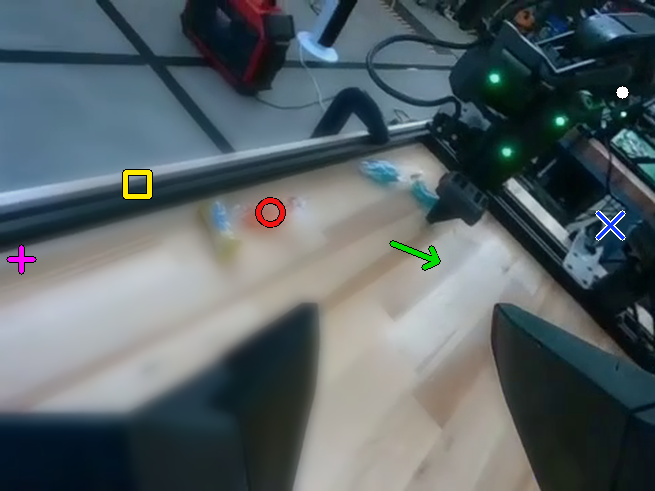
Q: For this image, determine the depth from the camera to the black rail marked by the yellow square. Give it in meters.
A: Roughly 0.348 m.
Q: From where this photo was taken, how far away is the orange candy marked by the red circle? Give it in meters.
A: The camera is 0.404 m from the orange candy marked by the red circle.
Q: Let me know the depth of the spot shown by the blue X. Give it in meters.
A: 1.437 m.
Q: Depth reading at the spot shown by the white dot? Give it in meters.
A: It's 0.380 m away.
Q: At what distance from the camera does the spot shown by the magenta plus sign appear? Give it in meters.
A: 0.284 m from the camera.
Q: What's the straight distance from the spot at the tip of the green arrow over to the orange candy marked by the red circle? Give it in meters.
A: Roughly 0.206 m in a straight line.
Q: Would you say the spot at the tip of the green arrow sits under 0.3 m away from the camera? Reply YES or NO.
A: NO.
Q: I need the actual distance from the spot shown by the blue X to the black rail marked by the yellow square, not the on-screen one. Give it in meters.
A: roughly 1.565 m
